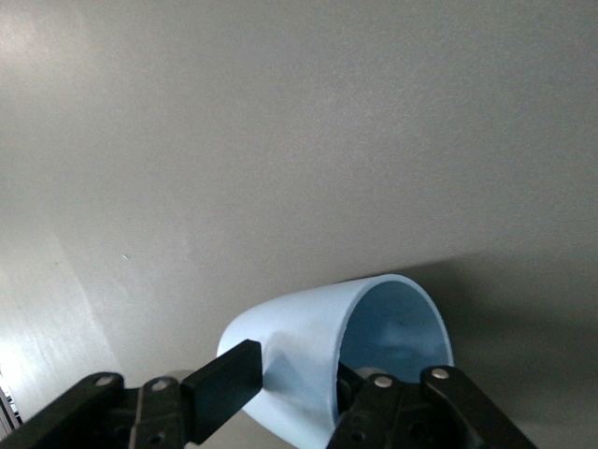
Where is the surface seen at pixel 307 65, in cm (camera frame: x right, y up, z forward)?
(0.3, 7.8, 17.3)

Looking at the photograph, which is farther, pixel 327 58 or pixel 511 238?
pixel 327 58

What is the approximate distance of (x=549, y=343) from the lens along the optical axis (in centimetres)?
14.2

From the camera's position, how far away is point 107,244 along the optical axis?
35.3 cm

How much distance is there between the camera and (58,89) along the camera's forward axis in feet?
1.081

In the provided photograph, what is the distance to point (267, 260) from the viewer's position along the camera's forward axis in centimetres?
22.6

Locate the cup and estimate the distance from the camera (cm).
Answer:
(309, 365), 12.0 cm

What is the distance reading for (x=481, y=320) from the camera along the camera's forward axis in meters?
0.156

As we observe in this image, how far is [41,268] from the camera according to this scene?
1.621ft

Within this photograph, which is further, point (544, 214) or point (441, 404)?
point (544, 214)

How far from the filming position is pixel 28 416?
32.93 inches

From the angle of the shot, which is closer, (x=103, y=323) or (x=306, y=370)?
(x=306, y=370)

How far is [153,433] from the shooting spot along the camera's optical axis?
0.282 feet

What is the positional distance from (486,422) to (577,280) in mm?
79

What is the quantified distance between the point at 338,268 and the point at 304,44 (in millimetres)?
113

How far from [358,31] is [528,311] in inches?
5.35

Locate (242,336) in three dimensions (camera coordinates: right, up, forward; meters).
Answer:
(-0.027, -0.050, 0.167)

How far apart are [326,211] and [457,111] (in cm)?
7.8
